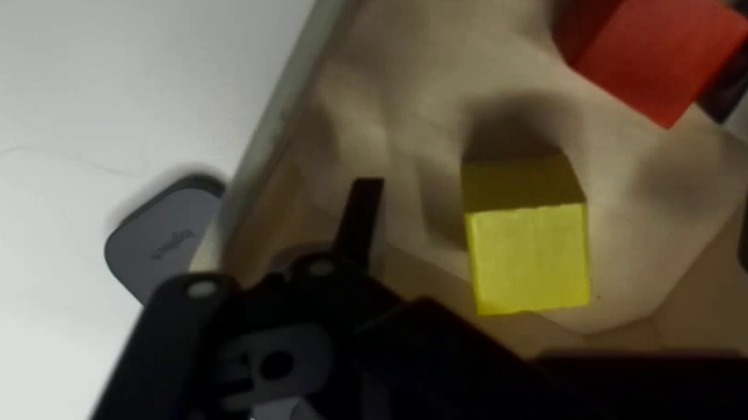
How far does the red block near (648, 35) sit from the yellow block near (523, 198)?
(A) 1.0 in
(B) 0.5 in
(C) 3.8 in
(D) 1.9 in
D
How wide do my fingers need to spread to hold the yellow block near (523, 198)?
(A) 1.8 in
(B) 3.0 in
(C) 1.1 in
C
